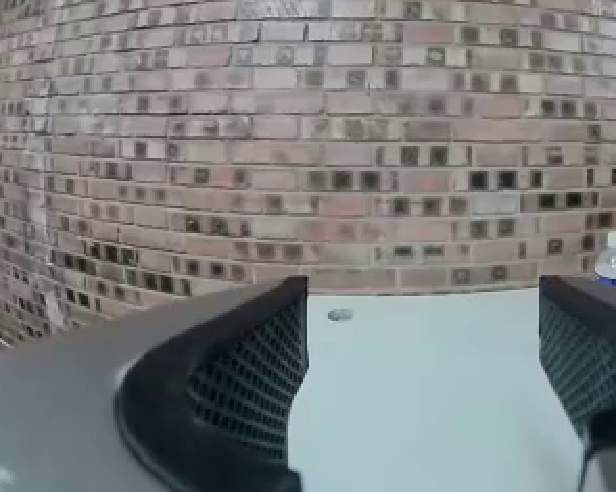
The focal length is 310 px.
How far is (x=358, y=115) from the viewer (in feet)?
2.171

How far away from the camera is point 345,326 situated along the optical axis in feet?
2.188

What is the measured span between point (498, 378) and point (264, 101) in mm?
726

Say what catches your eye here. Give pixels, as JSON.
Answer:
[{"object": "table", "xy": [429, 484]}]

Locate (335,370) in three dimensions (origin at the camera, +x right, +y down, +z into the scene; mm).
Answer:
(36, 203, 540)

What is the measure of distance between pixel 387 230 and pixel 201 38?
665mm

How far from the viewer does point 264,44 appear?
670 mm

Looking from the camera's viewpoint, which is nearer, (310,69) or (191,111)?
(310,69)

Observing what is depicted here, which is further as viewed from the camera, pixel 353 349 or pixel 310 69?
pixel 310 69

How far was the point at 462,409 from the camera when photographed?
40.8 cm

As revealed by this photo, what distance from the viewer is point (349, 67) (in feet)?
2.079

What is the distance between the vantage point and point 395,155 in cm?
66.6

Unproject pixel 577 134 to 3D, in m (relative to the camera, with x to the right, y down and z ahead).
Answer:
(0.634, -0.231, 0.534)

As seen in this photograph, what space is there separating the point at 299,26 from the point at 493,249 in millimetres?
716

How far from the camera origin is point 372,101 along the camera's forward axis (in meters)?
0.643

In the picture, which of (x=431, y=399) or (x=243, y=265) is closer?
(x=431, y=399)

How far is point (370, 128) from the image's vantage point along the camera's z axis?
0.663 meters

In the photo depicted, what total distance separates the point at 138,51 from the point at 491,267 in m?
1.081
